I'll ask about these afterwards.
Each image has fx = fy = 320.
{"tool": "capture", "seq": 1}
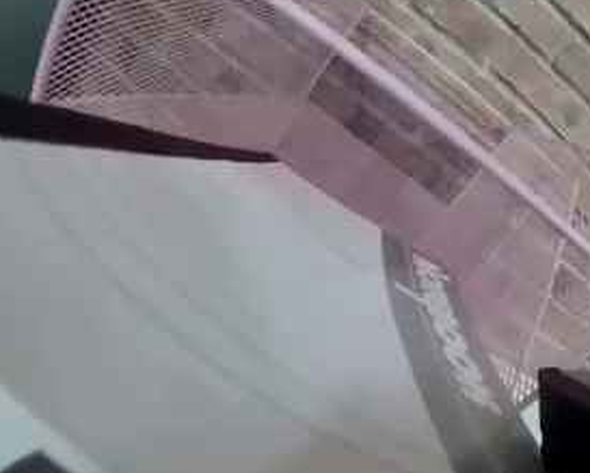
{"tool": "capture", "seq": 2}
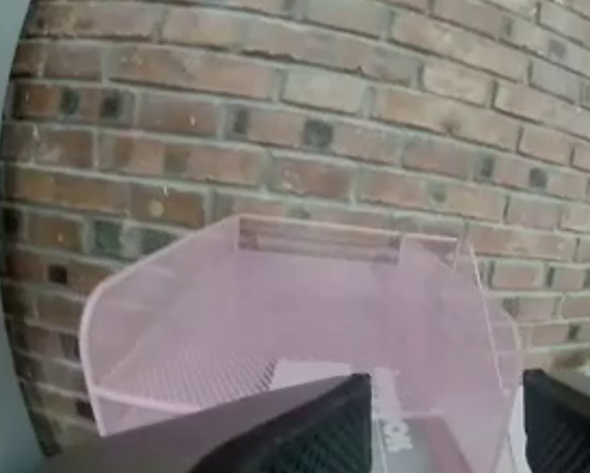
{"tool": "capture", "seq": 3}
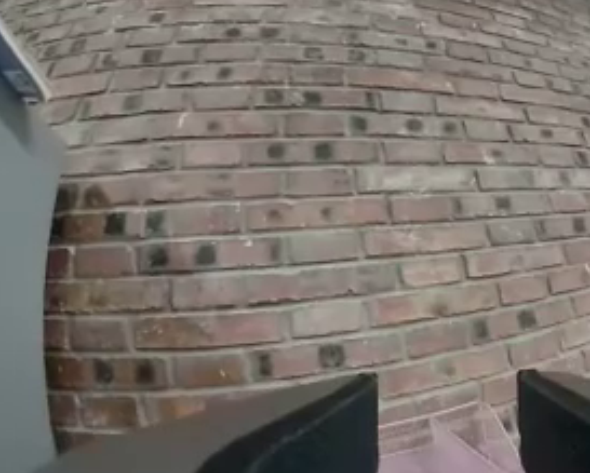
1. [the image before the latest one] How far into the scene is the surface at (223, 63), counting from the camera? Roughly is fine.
Approximately 17 inches
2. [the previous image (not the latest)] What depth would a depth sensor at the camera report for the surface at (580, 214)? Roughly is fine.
Approximately 17 inches
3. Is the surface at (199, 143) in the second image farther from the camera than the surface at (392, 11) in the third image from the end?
Yep
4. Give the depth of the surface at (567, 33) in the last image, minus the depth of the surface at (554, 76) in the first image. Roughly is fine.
16 inches
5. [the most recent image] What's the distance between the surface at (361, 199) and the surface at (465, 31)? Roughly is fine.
Approximately 22 inches
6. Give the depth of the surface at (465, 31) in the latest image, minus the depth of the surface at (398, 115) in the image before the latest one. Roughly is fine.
10 inches
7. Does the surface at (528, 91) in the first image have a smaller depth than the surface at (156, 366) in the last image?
Yep
